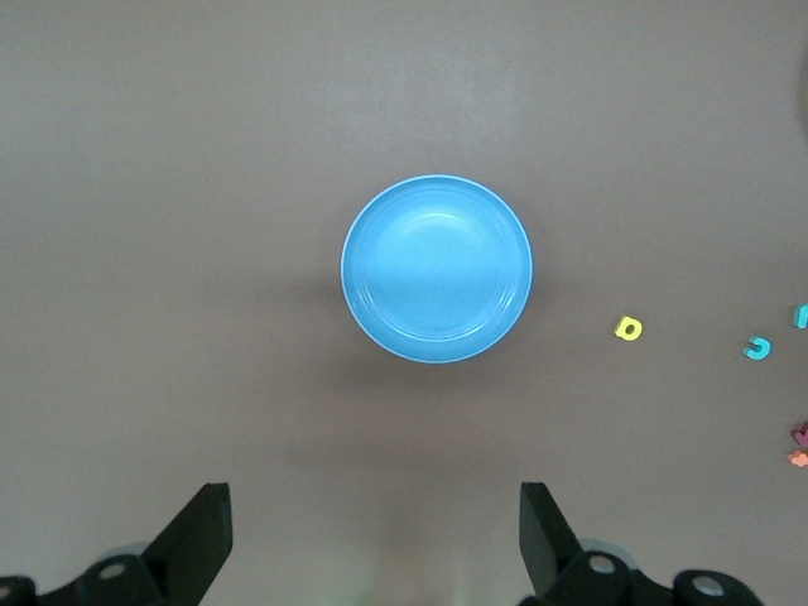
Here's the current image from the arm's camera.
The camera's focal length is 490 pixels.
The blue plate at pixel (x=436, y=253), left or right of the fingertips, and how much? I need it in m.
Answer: 0.040 right
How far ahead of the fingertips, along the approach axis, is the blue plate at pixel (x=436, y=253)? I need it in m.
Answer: 0.364
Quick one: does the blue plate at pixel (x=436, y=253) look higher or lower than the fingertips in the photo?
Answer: higher
